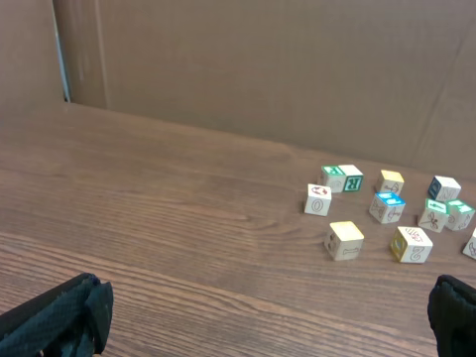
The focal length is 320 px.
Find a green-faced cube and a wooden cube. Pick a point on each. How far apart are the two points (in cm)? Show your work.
Green-faced cube: at (434, 216), depth ≈ 42.4 cm
Wooden cube: at (344, 238), depth ≈ 34.7 cm
Gap in the image plane ≈ 14.2 cm
Depth gap = 42.4 - 34.7 = 7.7 cm
Total distance = sqrt(gap in the image plane^2 + depth gap^2) = sqrt(14.2^2 + 7.7^2) = 16.2 cm
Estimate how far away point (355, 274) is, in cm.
34.4
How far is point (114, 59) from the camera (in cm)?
66.6
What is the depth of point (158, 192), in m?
0.431
